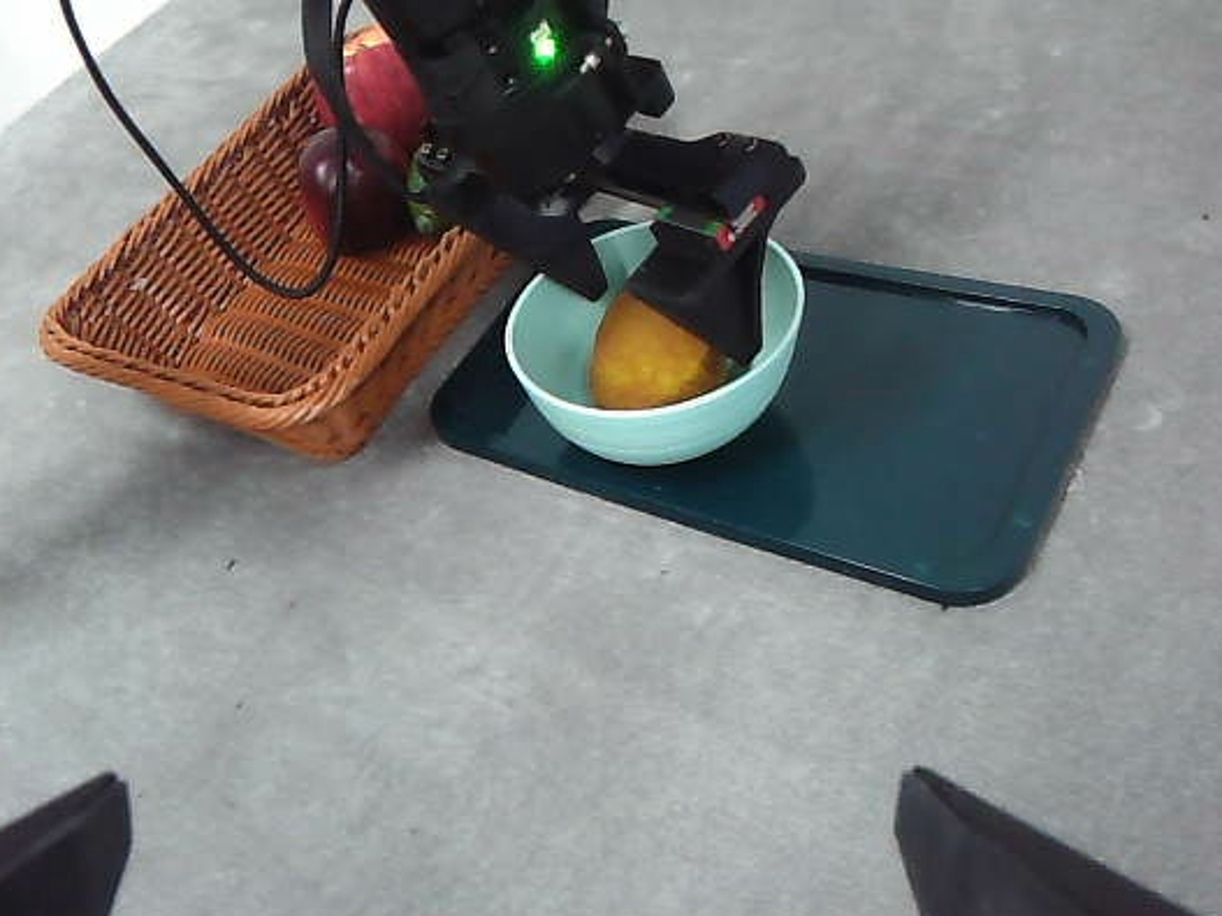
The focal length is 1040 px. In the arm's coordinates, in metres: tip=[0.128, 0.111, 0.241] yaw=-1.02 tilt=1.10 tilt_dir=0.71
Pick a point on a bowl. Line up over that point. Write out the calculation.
Bowl: at (553, 323)
Spot straight below the gripper: below the image
Offset right in the image ~ -0.033 m
Offset up in the image ~ 0.313 m
Image right, in the arm's axes = (cos(yaw), sin(yaw)) = (cos(-1.02), sin(-1.02)) = (0.523, -0.852)
Image up, in the arm's axes = (-sin(yaw), cos(yaw)) = (0.852, 0.523)
Move = offset right * image right + offset up * image up = -0.033 * (0.523, -0.852) + 0.313 * (0.852, 0.523) = (0.249, 0.192) m
Goal = tip + move = (0.128, 0.111) + (0.249, 0.192) = (0.377, 0.303) m
Distance to move = sqrt(0.249**2 + 0.192**2) = 0.314 m
Lined up to begin with (within 0.02 m)? 0.314 >= 0.02, so no
